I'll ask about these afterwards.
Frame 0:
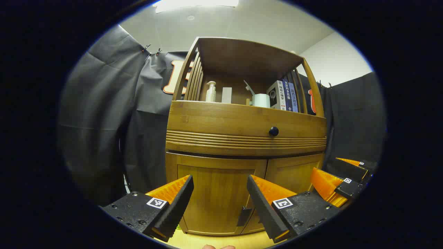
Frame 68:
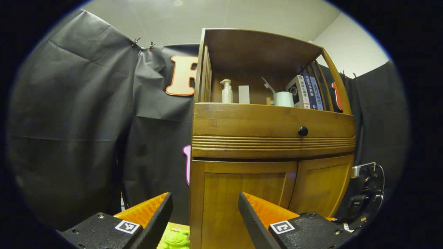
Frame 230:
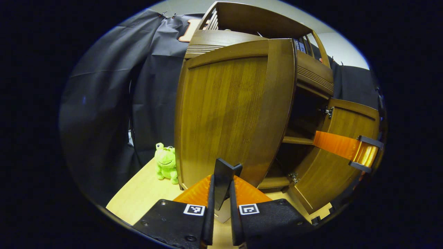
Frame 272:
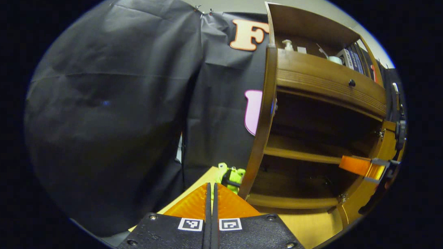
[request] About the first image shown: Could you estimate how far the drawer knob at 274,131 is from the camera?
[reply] The range from the camera to the drawer knob at 274,131 is 26.1 cm.
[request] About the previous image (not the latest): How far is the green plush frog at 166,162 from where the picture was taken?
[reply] The camera's distance to the green plush frog at 166,162 comes out to 46.6 cm.
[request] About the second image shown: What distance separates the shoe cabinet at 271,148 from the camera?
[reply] The range from the camera to the shoe cabinet at 271,148 is 30.9 cm.
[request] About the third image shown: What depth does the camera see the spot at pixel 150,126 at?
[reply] Seen from the camera, the spot at pixel 150,126 lies at a depth of 65.1 cm.
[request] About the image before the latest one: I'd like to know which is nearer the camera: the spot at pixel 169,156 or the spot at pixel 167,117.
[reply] Between the spot at pixel 169,156 and the spot at pixel 167,117, the one closer to the camera is the spot at pixel 169,156.
